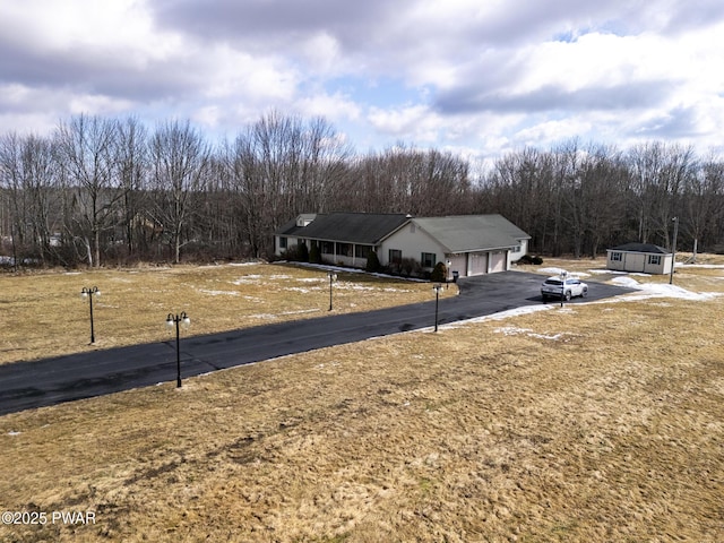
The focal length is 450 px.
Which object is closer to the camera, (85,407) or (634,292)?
(85,407)

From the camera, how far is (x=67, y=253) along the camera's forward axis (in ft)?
158

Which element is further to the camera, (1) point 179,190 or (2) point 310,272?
(1) point 179,190

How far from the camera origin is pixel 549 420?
11695 millimetres

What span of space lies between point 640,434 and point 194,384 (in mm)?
12448

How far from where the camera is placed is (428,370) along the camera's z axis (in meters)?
15.2

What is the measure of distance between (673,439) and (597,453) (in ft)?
7.67

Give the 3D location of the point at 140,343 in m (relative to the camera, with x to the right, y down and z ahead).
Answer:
(-9.05, 2.94, 18.25)

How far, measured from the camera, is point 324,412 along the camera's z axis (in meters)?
11.8

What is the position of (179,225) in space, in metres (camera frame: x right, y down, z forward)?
(-20.43, -5.12, 49.88)

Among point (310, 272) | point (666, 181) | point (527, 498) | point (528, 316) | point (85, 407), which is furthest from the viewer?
point (666, 181)

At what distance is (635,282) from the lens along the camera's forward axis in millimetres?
35375

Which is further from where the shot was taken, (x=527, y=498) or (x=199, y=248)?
(x=199, y=248)

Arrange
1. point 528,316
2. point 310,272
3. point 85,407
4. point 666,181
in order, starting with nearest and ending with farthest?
1. point 85,407
2. point 528,316
3. point 310,272
4. point 666,181

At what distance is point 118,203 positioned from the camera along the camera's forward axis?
5084cm

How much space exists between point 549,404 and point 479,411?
221cm

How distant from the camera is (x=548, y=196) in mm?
65312

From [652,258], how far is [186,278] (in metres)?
40.5

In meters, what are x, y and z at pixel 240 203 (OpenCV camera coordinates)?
(-15.97, -8.99, 58.56)

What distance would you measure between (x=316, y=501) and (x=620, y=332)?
58.7 feet

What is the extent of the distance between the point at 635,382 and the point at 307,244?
3663 centimetres

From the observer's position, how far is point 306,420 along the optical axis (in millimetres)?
11312

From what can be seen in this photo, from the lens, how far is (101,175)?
4600cm
